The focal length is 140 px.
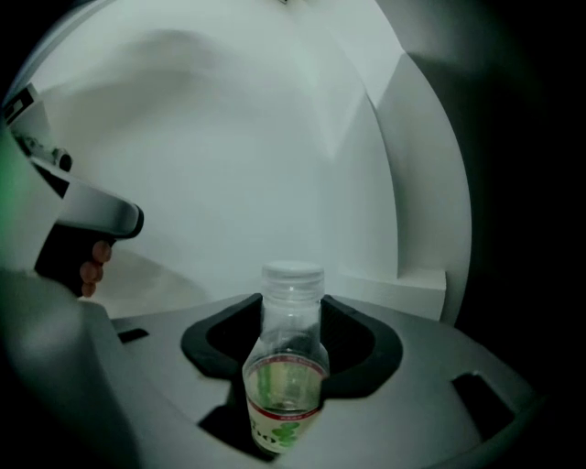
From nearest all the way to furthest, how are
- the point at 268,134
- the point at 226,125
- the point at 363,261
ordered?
the point at 226,125, the point at 268,134, the point at 363,261

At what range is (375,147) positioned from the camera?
0.258 metres

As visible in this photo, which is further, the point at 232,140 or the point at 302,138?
the point at 302,138

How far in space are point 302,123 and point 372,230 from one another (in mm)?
326

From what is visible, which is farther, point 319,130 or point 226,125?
point 319,130

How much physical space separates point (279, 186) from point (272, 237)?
0.102m

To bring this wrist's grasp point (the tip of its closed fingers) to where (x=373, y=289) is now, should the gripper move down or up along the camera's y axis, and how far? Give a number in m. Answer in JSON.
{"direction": "down", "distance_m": 0.086}

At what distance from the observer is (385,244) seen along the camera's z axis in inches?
10.60

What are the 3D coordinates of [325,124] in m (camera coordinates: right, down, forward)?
(0.097, -0.314, 0.346)

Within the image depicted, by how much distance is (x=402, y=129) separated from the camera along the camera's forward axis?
9.94 inches

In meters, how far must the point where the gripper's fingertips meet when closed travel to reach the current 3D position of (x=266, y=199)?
0.185

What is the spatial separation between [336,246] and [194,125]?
1.315ft

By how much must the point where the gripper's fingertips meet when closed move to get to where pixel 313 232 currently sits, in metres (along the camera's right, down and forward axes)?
(0.054, -0.048, 0.205)

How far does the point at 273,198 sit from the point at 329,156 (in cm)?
22.1

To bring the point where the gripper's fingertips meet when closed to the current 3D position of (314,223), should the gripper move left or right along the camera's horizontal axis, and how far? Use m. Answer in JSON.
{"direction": "right", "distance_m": 0.057}

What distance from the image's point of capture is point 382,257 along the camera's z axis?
0.274 m

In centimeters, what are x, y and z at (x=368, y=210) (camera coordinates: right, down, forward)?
(17.3, -4.5, 29.2)

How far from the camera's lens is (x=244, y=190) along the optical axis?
0.225 metres

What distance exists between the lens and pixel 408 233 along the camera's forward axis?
0.931 ft

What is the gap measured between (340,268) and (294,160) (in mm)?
292

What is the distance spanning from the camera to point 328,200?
13.53 inches

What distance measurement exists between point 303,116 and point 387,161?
25.1 centimetres

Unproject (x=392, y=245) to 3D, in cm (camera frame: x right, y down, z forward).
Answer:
(21.3, 3.3, 25.8)

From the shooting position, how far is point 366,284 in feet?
0.957

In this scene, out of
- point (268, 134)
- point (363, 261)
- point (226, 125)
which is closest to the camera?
point (226, 125)

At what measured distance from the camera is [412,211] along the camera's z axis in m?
0.272
